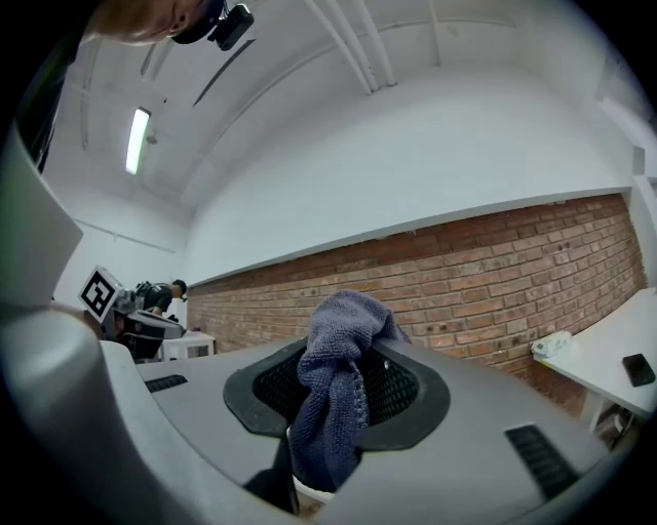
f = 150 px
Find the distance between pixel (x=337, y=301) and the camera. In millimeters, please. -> 98 millimeters
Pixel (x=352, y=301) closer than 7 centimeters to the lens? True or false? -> false
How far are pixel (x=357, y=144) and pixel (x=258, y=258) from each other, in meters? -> 0.967 meters
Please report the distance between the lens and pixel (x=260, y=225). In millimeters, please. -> 1054 millimeters
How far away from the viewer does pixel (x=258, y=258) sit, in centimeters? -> 100.1 centimeters
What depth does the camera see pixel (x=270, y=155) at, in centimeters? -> 118.9 centimeters
